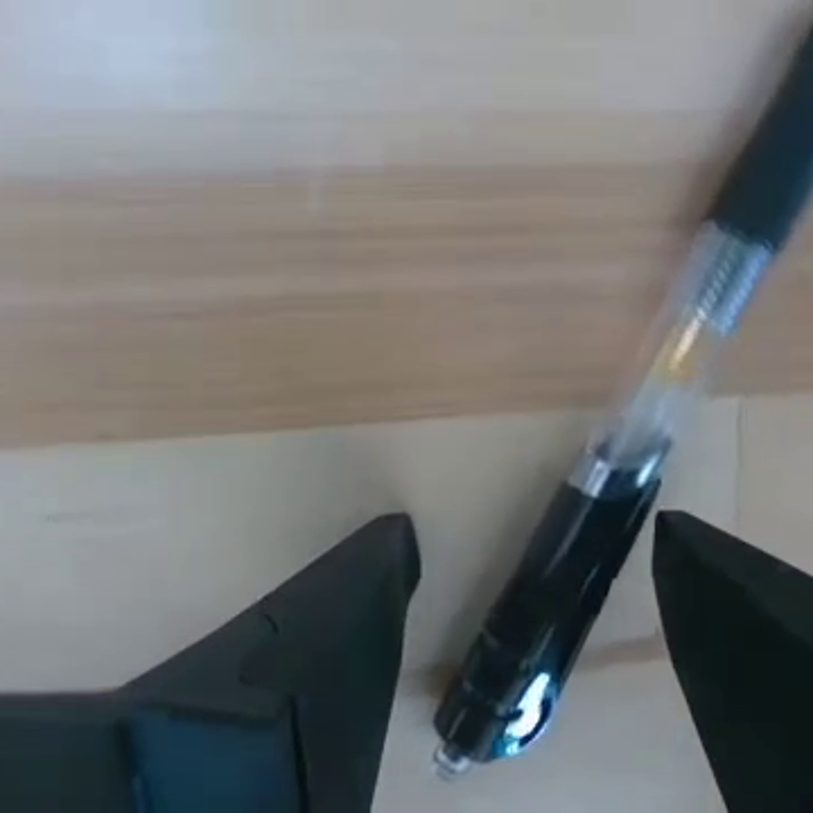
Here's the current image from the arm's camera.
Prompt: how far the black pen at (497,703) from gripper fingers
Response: Roughly 0.024 meters.

